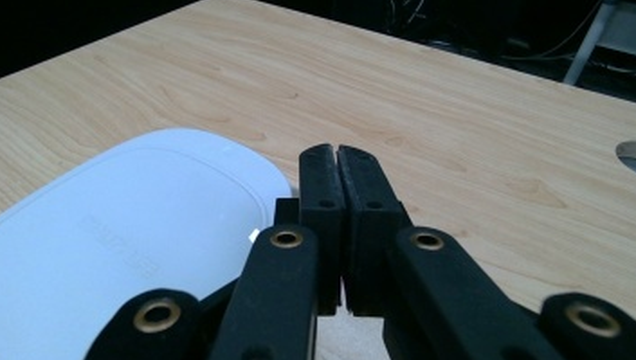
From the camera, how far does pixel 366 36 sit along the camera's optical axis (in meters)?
0.452

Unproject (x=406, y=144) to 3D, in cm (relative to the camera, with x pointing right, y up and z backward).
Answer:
(6.9, 2.8, -30.9)

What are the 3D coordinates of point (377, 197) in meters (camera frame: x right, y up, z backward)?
(0.012, -0.003, -0.081)

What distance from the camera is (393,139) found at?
0.314 meters

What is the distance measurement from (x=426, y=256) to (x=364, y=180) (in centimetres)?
2.6

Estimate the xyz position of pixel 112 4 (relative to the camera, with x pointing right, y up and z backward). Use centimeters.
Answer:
(-42.4, 36.3, -76.4)

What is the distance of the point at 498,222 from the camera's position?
0.835ft

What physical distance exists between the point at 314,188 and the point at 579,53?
155.1 cm

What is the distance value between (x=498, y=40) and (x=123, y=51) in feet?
4.255

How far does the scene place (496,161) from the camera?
0.297 m

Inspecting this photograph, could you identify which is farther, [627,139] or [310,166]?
[627,139]

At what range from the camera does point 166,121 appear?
330 mm

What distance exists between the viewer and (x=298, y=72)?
1.282 feet

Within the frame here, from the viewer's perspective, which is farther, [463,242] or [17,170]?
[17,170]

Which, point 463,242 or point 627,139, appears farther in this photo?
point 627,139

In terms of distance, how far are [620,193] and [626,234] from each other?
0.039m

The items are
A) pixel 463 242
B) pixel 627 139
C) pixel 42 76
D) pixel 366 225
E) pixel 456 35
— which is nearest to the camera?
pixel 366 225

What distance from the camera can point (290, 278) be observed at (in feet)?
0.201

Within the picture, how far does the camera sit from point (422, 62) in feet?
1.341

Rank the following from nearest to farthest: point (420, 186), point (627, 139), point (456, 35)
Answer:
point (420, 186)
point (627, 139)
point (456, 35)

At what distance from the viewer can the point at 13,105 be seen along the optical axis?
34.6 cm

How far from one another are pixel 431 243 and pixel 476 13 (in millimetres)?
1579

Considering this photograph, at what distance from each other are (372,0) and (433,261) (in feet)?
4.789
